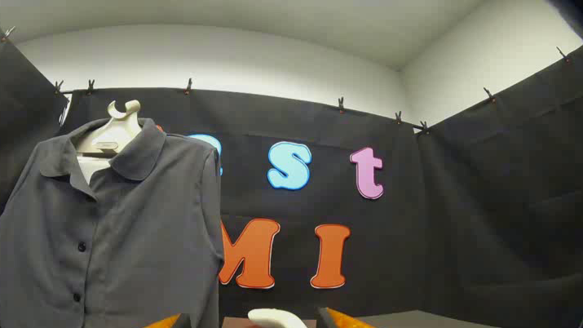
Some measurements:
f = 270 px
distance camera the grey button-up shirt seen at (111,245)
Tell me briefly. Estimated at 0.33 metres.
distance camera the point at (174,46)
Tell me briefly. Estimated at 2.23 metres.
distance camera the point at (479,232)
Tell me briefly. Estimated at 1.03 metres.
